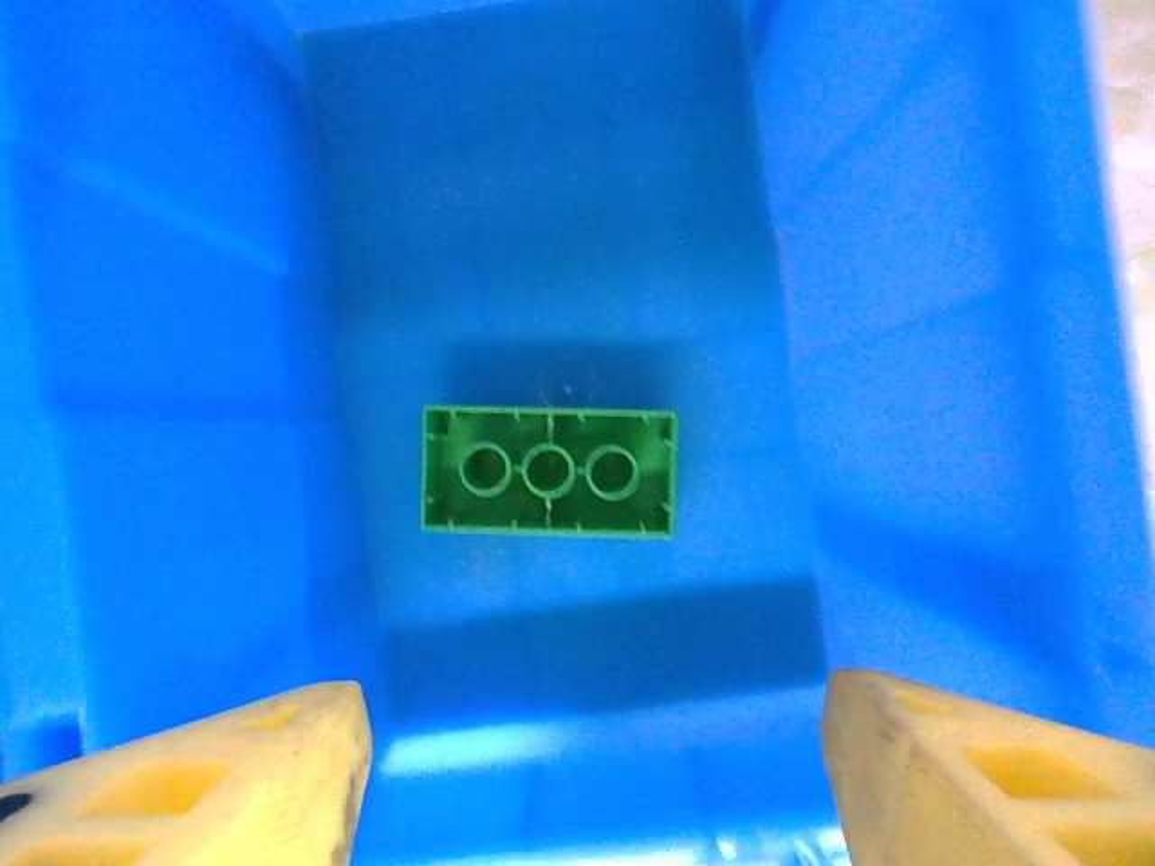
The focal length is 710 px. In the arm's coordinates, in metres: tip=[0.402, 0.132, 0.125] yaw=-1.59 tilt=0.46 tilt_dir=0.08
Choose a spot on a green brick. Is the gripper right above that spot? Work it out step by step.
Green brick: at (549, 471)
Spot straight below the gripper: (611, 570)
Error right in the picture ≈ -0.015 m
Error up in the picture ≈ 0.029 m
Picture right, in the arm's axes = (cos(yaw), sin(yaw)) = (cos(-1.59), sin(-1.59)) = (-0.019, -1.000)
Picture up, in the arm's axes = (-sin(yaw), cos(yaw)) = (1.000, -0.019)
Move = error right · picture right + error up · picture up = -0.015 · (-0.019, -1.000) + 0.029 · (1.000, -0.019) = (0.029, 0.014) m
New position = tip + move = (0.402, 0.132) + (0.029, 0.014) = (0.431, 0.146) m
Length of the move = √(0.029² + 0.014²) = 0.032 m
Lined up (within 0.02 m)? 0.032 ≥ 0.02, so no
